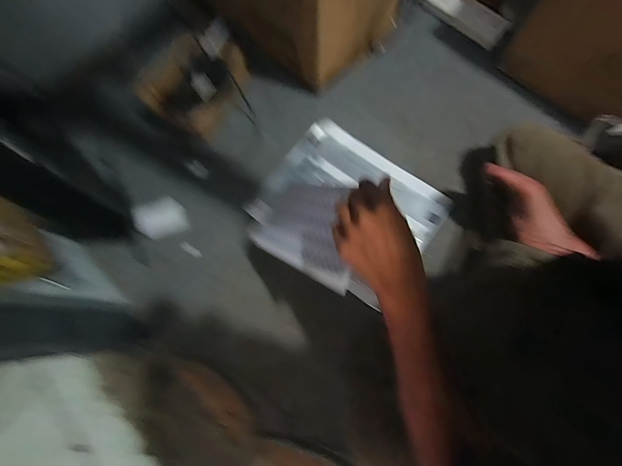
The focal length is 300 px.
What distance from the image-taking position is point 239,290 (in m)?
0.579

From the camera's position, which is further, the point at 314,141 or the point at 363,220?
the point at 314,141

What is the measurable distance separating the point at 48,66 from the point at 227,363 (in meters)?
0.738

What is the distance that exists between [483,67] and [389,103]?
26.2cm

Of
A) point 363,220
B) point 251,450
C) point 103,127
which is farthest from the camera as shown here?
point 103,127

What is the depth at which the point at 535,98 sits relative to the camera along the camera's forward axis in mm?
687

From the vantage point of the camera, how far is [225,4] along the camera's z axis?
0.687 meters

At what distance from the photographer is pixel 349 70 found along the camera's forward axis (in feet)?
2.422

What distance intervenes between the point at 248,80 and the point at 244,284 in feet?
1.600

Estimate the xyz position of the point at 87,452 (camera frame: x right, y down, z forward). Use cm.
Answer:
(-38.0, 37.4, 50.5)

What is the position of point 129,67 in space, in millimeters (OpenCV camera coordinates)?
(-441, -401, 721)

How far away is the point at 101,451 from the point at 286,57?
855 mm

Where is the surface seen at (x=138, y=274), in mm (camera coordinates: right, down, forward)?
(-343, 83, 588)

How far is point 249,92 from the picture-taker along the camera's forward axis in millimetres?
717

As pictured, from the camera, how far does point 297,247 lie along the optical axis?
0.429 m

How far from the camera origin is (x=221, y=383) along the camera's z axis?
0.543 metres

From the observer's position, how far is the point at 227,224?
62.8 cm

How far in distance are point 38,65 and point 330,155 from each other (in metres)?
0.650

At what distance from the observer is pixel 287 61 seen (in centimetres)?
69.5

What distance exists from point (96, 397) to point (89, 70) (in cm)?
70.1

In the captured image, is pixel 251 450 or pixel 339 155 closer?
pixel 251 450

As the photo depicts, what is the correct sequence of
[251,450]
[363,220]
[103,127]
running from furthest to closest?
[103,127]
[251,450]
[363,220]

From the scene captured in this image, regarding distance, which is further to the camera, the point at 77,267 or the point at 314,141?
the point at 314,141
